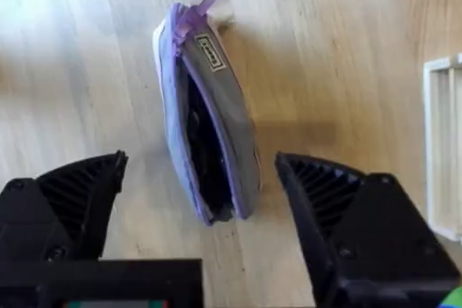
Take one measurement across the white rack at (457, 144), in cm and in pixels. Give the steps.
Real span: about 18.4 cm
Edge pixels: (453, 56), (453, 241)
Apparent span = 241 - 56 = 185 px
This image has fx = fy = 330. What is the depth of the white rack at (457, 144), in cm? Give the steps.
Depth = focal length * real span / apparent span = 330 * 18.4 / 185 = 32.8 cm
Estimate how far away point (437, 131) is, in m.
0.362
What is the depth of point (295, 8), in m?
0.370
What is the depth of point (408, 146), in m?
0.374
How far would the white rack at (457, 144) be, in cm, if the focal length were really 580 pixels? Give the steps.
Depth = focal length * real span / apparent span = 580 * 18.4 / 185 = 57.7 cm
